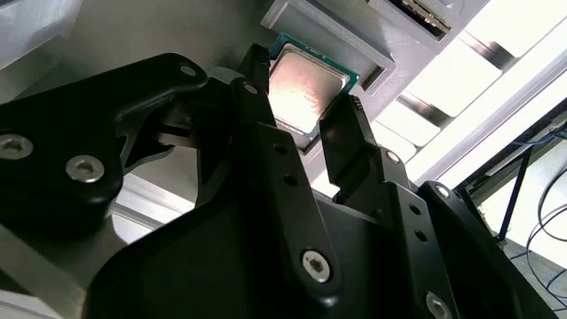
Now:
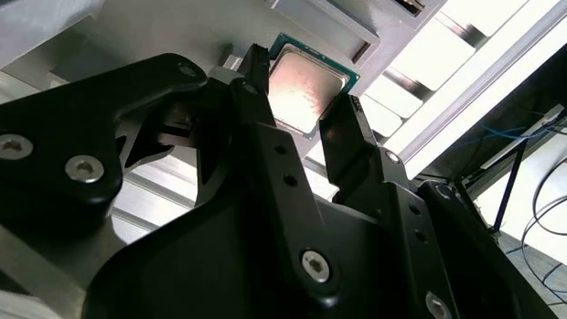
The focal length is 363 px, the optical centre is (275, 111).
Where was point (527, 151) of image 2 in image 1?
[533, 156]
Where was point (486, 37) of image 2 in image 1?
[515, 58]
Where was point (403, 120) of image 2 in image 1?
[418, 148]
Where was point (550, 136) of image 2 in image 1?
[557, 142]
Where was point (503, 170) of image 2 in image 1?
[508, 176]
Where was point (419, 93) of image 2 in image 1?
[435, 119]
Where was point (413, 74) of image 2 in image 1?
[429, 99]
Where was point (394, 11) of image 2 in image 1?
[411, 31]
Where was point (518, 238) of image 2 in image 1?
[523, 244]
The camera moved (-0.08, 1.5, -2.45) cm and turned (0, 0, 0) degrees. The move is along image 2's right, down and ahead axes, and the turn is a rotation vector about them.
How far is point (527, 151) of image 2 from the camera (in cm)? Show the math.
Same point in image 1: (533, 156)
Lens distortion: small
Without the rotation = (533, 156) rotated by (0, 0, 0) degrees = (533, 156)
Shift in x = 533 − 527 = 6 px, too small to triangulate
Depth ≈ 110.4 cm
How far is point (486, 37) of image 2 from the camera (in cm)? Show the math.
Same point in image 1: (515, 58)
Lens distortion: small
Without the rotation = (515, 58) rotated by (0, 0, 0) degrees = (515, 58)
Shift in x = 515 − 486 = 29 px
Pixels from centre = 515 − 275 = 240 px
Depth = (focal length × move right − pixels from centre × move ahead) ÷ shift = (363 × (-0.08) − 240 × (-2.45)) ÷ 29 = (-29.04 − (-588)) ÷ 29 = 558.96 ÷ 29 = 19.3 cm
